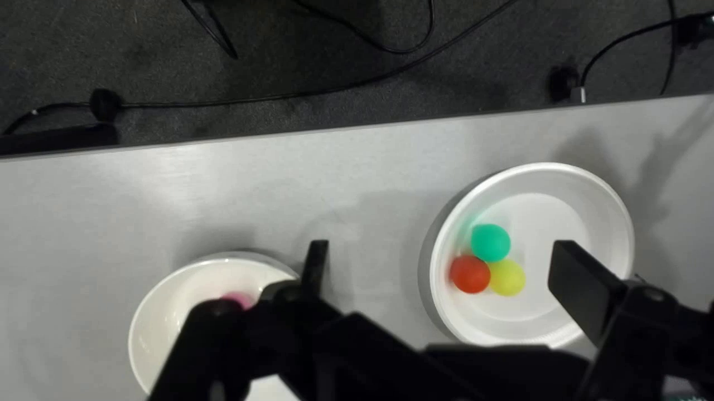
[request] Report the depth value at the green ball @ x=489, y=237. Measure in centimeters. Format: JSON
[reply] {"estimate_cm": 42.2}
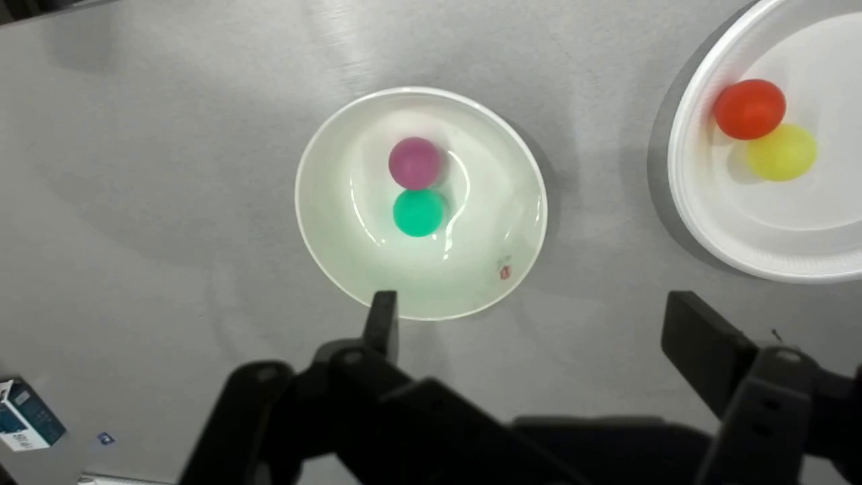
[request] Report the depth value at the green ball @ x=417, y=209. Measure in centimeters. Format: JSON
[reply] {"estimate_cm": 37.2}
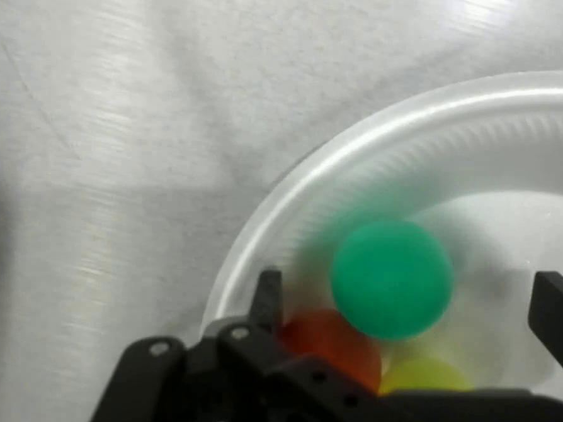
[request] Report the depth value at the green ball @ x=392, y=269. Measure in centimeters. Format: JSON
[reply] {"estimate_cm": 14.5}
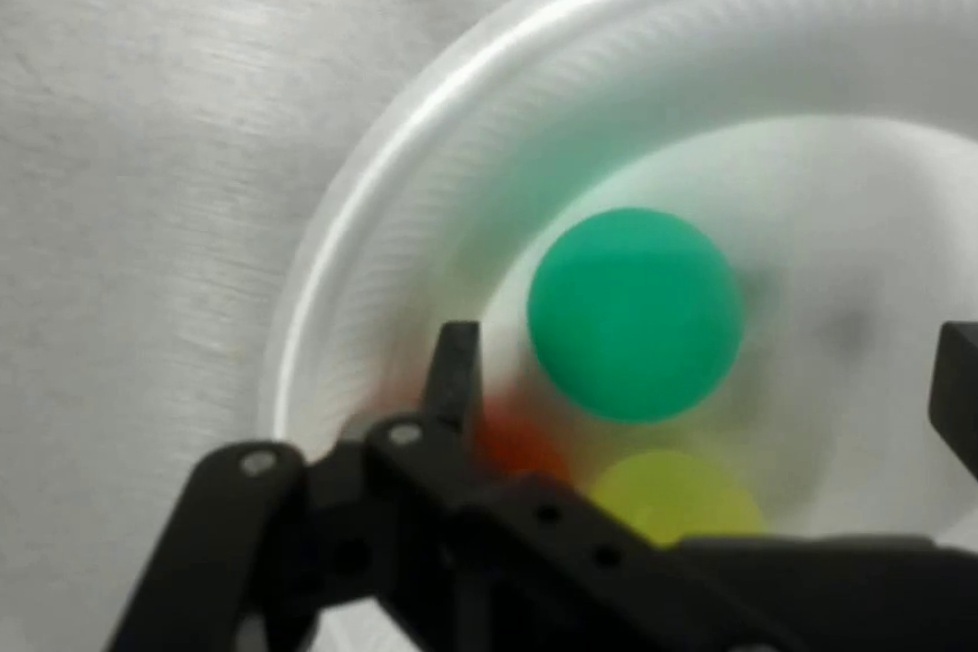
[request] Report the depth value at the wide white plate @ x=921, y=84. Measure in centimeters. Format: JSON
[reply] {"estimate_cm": 15.1}
